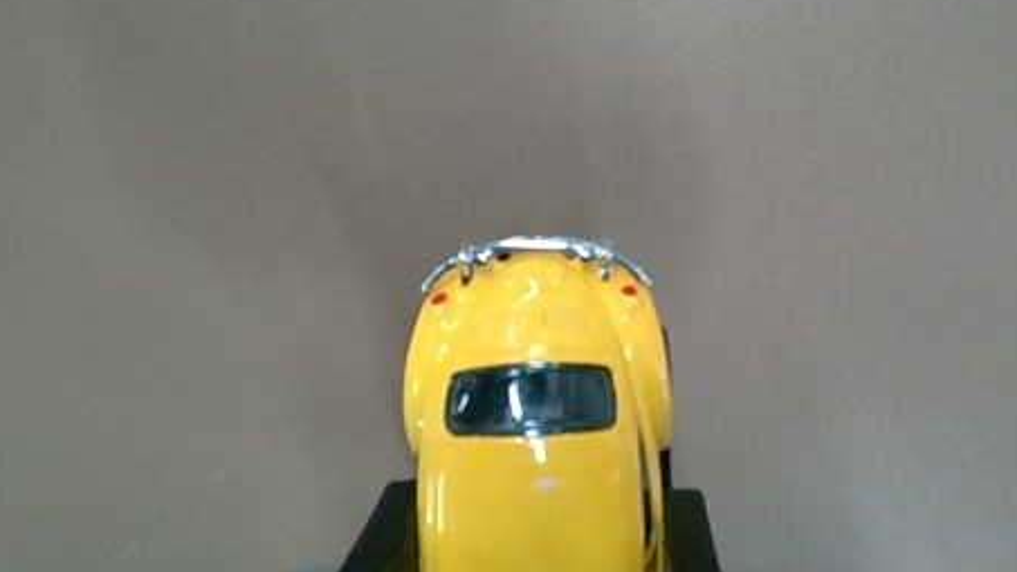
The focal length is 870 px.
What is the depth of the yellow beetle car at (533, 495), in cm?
14.2
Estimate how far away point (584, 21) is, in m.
0.209
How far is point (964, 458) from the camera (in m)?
0.212
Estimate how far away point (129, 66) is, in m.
0.216
